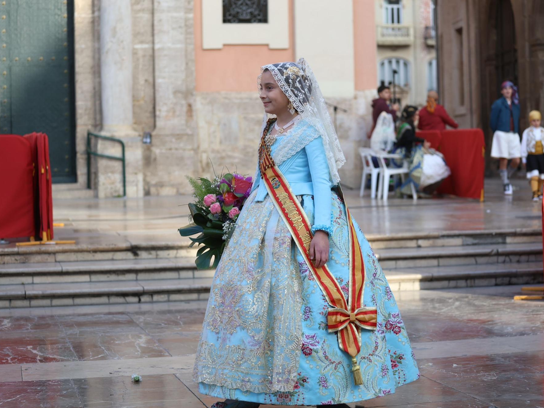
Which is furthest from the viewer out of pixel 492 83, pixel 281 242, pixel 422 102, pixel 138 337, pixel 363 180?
pixel 422 102

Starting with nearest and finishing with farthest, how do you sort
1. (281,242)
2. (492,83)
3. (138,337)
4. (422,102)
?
(281,242)
(138,337)
(492,83)
(422,102)

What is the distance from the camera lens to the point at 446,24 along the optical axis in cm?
2648

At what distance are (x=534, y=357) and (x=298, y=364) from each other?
80.8 inches

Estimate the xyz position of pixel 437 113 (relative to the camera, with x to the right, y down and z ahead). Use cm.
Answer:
(294, -161, 1516)

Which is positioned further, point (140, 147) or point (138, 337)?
point (140, 147)

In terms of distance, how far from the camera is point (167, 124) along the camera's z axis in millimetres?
15020

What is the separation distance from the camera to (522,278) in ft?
26.2

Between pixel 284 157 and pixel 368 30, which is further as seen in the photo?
pixel 368 30

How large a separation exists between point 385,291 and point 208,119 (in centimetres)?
1174

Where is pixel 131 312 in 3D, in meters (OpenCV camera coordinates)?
(-1.12, 0.87, 6.86)

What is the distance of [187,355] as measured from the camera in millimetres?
5293

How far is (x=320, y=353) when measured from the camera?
11.9 feet

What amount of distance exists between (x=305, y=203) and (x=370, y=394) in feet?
2.93

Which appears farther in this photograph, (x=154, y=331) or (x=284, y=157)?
(x=154, y=331)

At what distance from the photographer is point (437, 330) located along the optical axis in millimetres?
5953

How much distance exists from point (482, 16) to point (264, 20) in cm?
1052

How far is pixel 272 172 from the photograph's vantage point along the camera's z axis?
3.95 meters

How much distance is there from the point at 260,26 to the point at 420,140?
3.94m

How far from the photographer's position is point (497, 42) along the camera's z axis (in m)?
24.0

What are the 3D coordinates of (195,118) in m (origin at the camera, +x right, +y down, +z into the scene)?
(-1.37, -1.53, 15.31)

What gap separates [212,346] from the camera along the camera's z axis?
3756 mm

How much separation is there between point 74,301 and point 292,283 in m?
3.91
